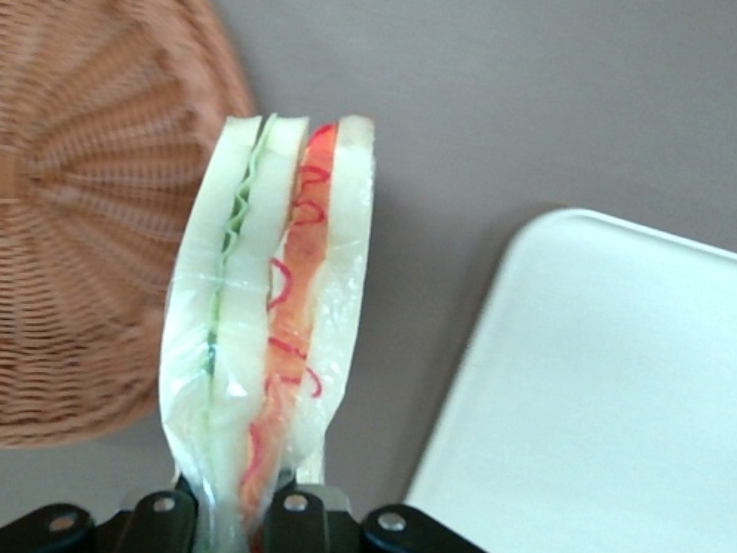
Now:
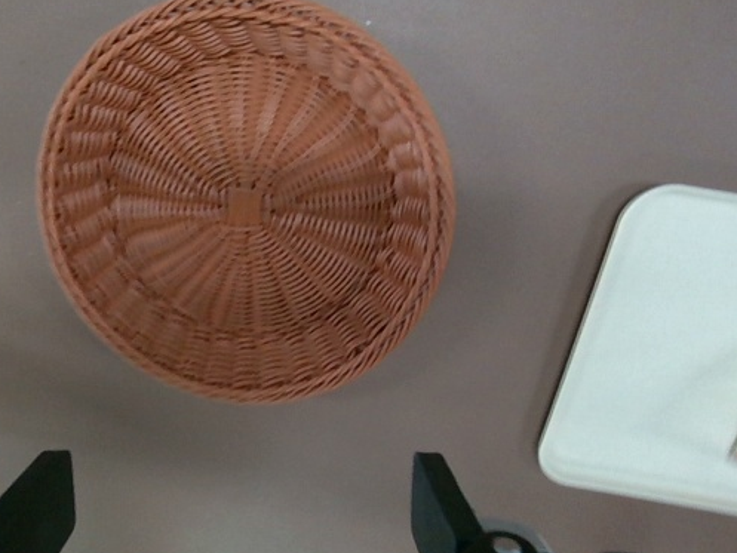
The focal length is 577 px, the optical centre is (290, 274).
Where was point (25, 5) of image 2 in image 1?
out of view
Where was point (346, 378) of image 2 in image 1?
[105, 426]
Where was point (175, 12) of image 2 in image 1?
out of view
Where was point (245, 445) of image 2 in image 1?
[8, 497]
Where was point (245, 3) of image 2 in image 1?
out of view
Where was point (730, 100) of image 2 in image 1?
[667, 100]
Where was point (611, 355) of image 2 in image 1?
[491, 434]
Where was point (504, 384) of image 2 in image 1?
[349, 457]
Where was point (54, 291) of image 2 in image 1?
out of view
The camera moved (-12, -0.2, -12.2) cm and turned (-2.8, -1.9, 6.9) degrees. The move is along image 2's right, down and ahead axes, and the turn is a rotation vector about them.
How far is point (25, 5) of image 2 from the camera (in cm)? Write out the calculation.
Same point in image 1: out of view, so can't triangulate
Estimated depth ~ 41.8 cm
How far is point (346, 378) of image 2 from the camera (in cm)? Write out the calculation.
Same point in image 1: (105, 426)
Lens distortion: small
Corrected for the turn = (105, 426) rotated by (2.8, 1.9, -6.9) degrees = (145, 414)
Shift in x = 145 - 346 = -201 px
Pixels from centre = 145 - 290 = -145 px
Depth = (focal length * move right - pixels from centre * move ahead) / shift = (577 * (-12) - (-145) * (-12.2)) / (-201) = (-6924 - 1769) / (-201) = -8693 / (-201) = 43.2 cm
